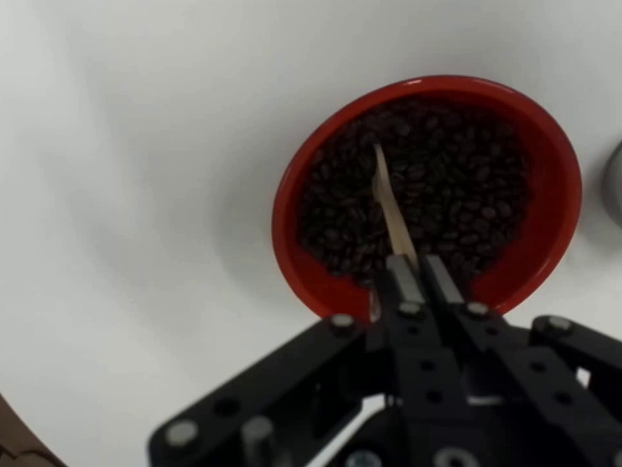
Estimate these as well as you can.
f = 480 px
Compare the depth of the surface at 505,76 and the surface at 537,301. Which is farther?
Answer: surface at 537,301
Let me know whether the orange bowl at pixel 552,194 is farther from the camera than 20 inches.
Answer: No.
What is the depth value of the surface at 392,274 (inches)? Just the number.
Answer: 6.2
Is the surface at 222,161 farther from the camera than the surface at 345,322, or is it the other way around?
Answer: surface at 222,161
